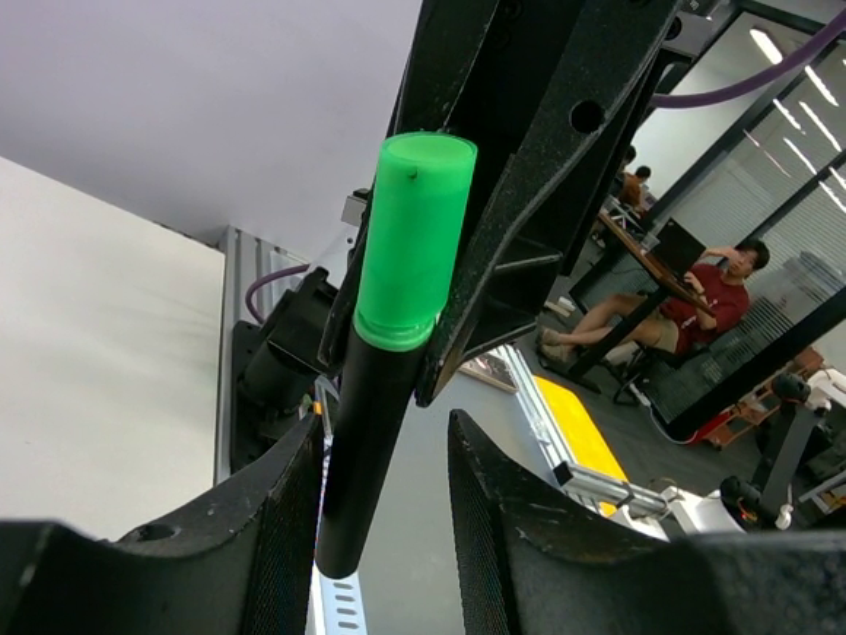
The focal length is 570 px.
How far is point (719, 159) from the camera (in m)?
4.584
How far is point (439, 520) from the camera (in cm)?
61.0
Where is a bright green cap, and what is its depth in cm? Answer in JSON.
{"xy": [426, 168], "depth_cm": 9.1}
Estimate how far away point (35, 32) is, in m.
0.592
